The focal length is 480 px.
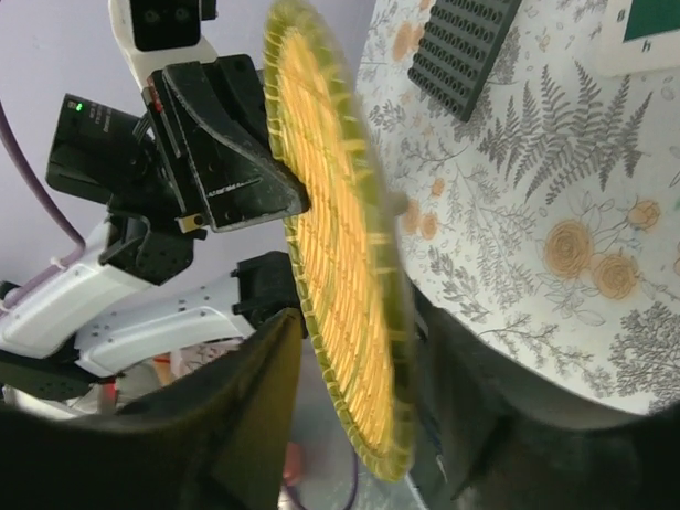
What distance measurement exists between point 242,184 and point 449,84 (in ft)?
0.844

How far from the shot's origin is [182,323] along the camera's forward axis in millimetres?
522

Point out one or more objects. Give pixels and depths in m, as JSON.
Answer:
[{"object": "plate", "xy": [336, 241], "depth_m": 0.218}, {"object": "dark studded baseplate", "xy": [461, 36], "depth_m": 0.430}]

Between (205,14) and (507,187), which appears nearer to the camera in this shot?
(205,14)

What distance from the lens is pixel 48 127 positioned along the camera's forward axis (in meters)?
0.682

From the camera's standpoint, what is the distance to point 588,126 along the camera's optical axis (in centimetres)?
30.2

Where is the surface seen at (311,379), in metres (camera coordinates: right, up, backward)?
(-0.042, -0.189, -0.730)

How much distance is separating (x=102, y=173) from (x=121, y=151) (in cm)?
2.2

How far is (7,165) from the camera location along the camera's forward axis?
682 millimetres

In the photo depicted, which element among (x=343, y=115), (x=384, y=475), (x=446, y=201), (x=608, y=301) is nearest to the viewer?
(x=343, y=115)

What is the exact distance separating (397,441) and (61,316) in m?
0.443

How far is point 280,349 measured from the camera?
11.6 centimetres

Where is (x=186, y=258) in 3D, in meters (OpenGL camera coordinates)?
(-0.131, -0.003, -0.417)

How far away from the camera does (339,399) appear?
23.0cm

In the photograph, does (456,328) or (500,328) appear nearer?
(456,328)

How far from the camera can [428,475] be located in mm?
428

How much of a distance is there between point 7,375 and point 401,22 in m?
0.580

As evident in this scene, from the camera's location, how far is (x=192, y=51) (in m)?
0.309
